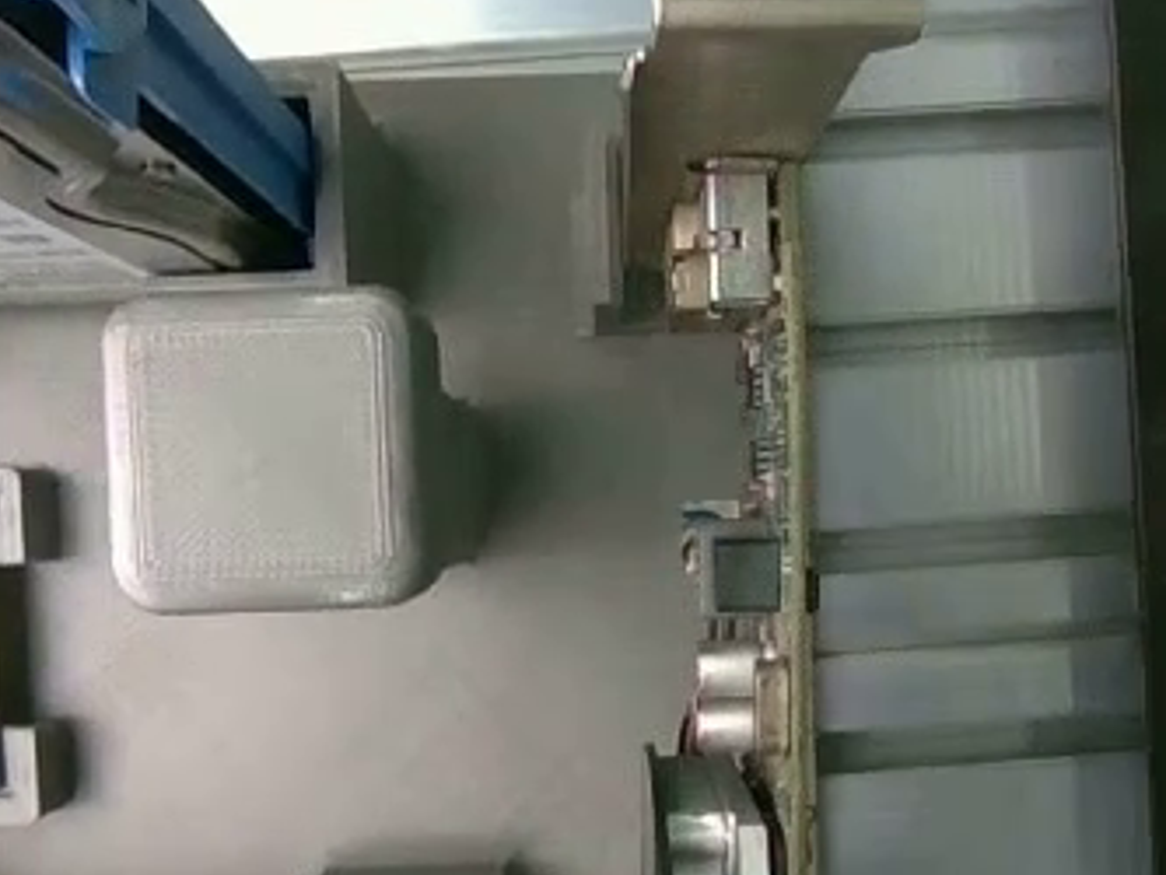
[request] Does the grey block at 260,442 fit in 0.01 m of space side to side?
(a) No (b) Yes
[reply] a
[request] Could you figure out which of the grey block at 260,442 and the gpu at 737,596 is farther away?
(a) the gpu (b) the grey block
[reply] a
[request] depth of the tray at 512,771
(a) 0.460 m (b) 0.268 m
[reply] b
